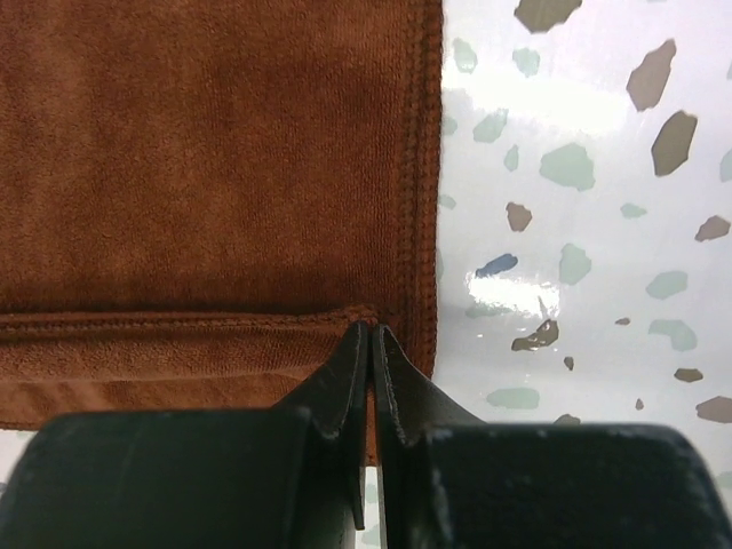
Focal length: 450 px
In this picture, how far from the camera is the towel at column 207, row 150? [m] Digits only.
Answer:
0.161
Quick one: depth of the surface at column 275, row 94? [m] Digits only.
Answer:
0.154
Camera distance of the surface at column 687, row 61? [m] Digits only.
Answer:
0.140
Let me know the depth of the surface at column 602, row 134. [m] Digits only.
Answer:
0.149
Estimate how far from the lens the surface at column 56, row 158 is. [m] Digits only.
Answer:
0.168
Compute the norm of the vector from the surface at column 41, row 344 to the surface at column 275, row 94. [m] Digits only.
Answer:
0.133
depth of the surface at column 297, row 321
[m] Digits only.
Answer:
0.168
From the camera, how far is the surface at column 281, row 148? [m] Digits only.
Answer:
0.160
